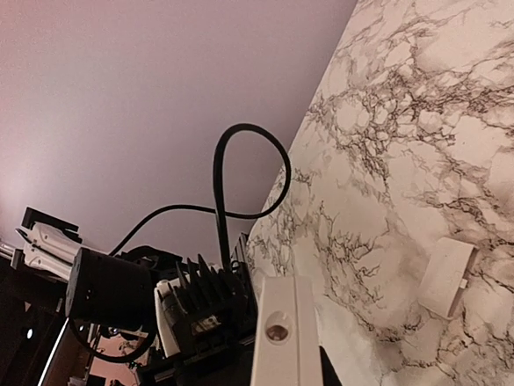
How far is the small white battery cover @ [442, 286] from my fingertips? A rough figure will do.
Answer:
0.15 metres
